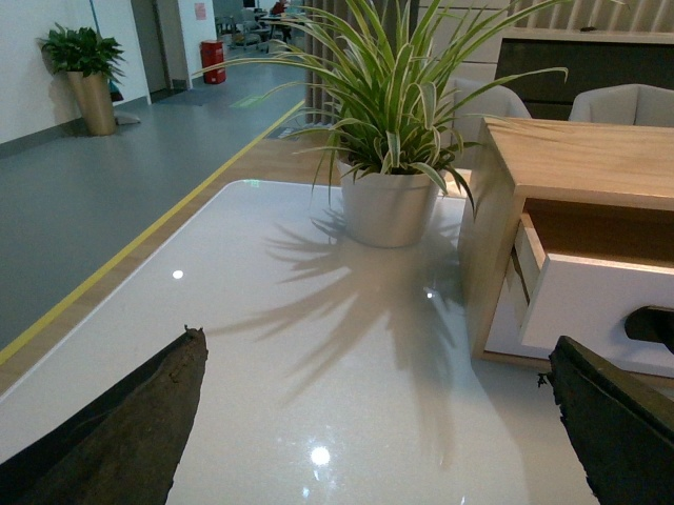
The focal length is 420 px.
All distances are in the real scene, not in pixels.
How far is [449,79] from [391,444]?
49.3 cm

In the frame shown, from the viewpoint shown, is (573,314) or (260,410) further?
(260,410)

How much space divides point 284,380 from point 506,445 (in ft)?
0.73

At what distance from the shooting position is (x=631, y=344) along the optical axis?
30.0cm

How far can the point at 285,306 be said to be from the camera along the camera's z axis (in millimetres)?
554

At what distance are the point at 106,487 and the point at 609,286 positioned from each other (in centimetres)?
30.8

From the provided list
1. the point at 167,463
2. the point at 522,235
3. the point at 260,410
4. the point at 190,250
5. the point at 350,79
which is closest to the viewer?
the point at 167,463

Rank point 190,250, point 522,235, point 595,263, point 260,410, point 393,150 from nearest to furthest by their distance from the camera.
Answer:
point 595,263 < point 522,235 < point 260,410 < point 393,150 < point 190,250

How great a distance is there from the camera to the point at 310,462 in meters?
0.36

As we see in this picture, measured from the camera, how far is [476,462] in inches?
14.32

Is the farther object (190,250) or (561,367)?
(190,250)

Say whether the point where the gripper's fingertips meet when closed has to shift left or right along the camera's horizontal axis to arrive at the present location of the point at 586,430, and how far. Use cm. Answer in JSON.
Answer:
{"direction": "right", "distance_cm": 4.2}

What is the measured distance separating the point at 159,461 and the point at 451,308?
50.8cm

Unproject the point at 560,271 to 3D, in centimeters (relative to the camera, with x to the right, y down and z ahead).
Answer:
(15.2, 0.9, 28.3)

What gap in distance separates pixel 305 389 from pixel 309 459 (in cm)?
7.8

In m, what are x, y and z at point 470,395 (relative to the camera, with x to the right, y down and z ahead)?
(0.136, 0.139, 0.427)

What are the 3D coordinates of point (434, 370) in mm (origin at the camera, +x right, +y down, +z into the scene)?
(106, 122, 455)

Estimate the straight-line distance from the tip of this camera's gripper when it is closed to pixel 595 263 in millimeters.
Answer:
240

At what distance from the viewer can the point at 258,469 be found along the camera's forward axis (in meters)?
0.35

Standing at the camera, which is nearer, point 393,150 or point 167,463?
point 167,463

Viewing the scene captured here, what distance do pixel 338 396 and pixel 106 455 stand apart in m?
0.38

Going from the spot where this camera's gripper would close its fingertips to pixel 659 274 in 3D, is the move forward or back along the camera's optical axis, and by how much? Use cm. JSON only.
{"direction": "forward", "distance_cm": 16.8}

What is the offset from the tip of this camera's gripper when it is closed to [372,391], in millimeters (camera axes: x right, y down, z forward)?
(28, 116, 329)

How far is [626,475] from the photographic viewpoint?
0.08m

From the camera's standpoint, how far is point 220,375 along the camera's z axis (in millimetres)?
447

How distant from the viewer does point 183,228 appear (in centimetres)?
73.6

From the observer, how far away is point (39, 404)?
16.19 inches
